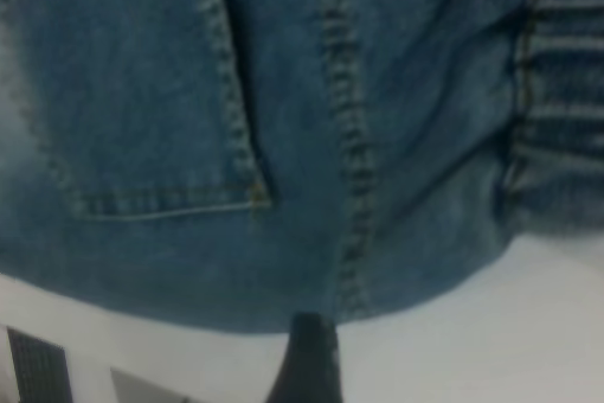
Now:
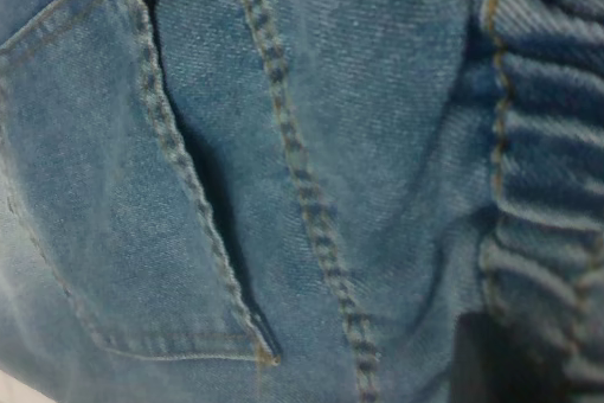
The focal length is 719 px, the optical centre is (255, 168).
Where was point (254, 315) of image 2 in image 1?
[257, 159]
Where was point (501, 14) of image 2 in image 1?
out of view
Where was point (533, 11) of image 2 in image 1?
out of view
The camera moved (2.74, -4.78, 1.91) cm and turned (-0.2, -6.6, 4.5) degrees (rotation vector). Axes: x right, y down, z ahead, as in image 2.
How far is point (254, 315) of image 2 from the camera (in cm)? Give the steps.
In image 1: (257, 159)
Lens distortion: small
Without the rotation = (257, 159) rotated by (0.2, 6.6, -4.5) degrees = (339, 153)
Parallax in y = 153 - 315 = -162 px
Pixels from centre = 153 - 168 = -15 px
Depth = (focal length * move down - pixels from centre * move ahead) / parallax = (719 * (-4.78) - (-15) * 1.91) / (-162) = (-3436.82 - (-28.65)) / (-162) = -3408.17 / (-162) = 21.0 cm
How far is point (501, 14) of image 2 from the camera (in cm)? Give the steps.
In image 1: out of view, so can't triangulate
Estimated depth ~ 12.1 cm
